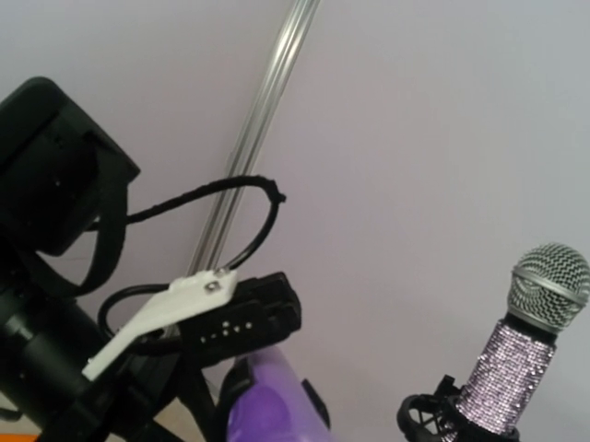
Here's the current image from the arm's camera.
the point at (454, 73) observed depth: 61 centimetres.
the point at (482, 79) depth (from camera): 59 centimetres.
range delta the point at (198, 260) minus the point at (546, 268): 56 centimetres.
larger camera distance the point at (567, 346) or the point at (468, 140): The point at (468, 140).
measured depth of the point at (463, 283): 58 centimetres.
